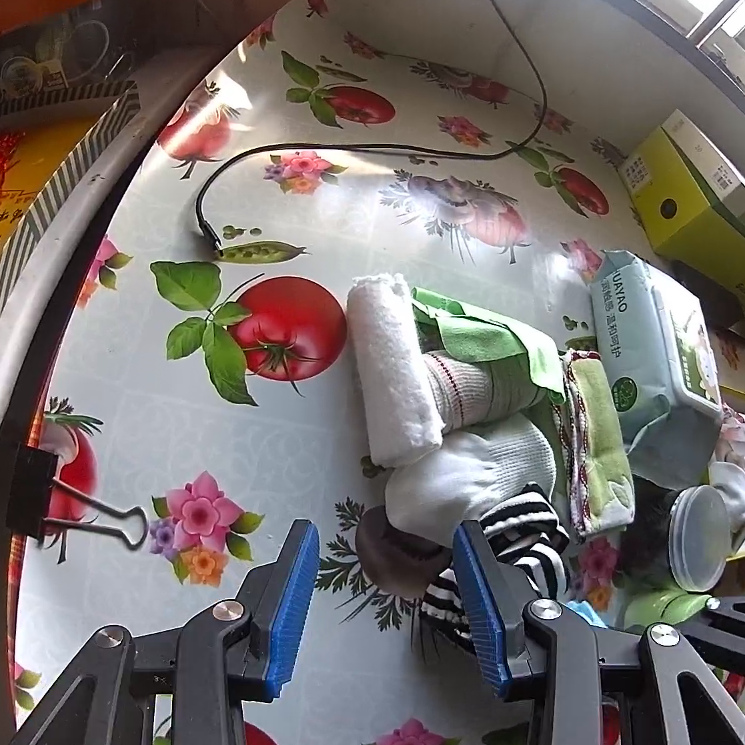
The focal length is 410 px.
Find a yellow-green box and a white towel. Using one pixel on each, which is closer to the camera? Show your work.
Yellow-green box: at (705, 219), depth: about 28.3 cm
White towel: at (405, 427), depth: about 18.7 cm
Comparison: 18.7 < 28.3
Closer: white towel
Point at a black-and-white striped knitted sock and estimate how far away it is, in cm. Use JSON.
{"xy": [523, 532], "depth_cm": 18.4}
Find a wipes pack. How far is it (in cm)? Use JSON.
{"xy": [653, 342], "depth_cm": 22.6}
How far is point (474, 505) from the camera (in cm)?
18.9
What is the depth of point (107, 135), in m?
0.22
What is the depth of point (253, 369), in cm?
21.5
